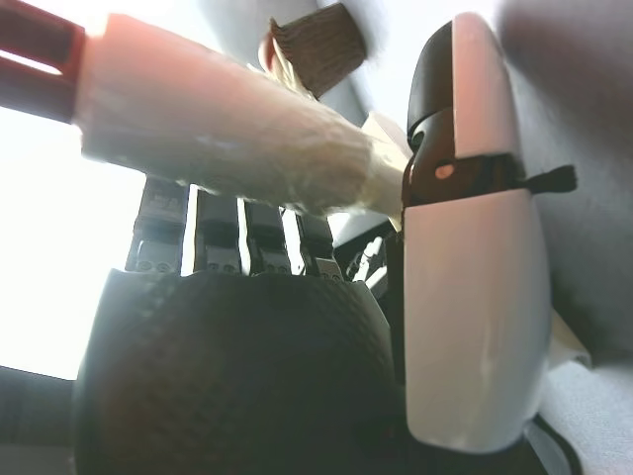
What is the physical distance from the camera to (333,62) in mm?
242

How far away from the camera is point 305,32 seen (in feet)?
0.76
